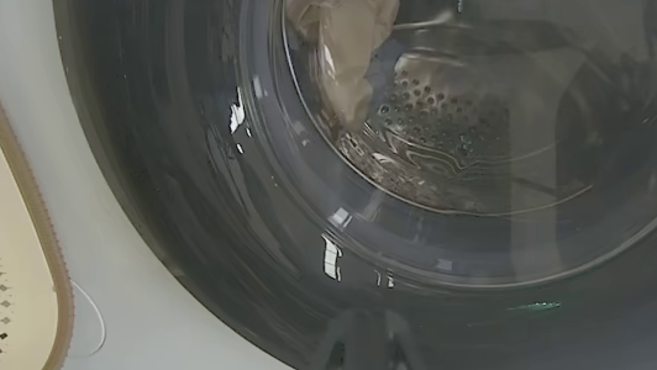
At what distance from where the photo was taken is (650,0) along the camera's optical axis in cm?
31.1

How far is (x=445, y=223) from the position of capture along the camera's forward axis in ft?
1.342

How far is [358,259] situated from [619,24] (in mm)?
214

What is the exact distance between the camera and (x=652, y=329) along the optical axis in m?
0.351

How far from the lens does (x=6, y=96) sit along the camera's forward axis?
433mm

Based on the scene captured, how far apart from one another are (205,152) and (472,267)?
0.186 m

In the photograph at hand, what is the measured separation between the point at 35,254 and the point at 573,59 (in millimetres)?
402

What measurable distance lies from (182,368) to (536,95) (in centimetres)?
37.0

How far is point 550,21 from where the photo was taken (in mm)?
344

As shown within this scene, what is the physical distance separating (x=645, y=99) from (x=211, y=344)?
0.372 metres

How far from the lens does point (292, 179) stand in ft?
1.357

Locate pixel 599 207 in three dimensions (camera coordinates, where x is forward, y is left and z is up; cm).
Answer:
(35.6, -16.6, -1.4)

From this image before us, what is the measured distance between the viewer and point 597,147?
351mm

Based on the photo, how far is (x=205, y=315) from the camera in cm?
49.0

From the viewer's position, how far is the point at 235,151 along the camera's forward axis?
391 millimetres

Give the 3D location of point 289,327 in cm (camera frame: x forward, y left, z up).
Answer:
(40.7, 2.5, -9.7)

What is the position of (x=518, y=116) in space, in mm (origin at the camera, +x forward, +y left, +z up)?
(374, -120, 43)

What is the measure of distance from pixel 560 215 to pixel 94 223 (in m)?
0.338
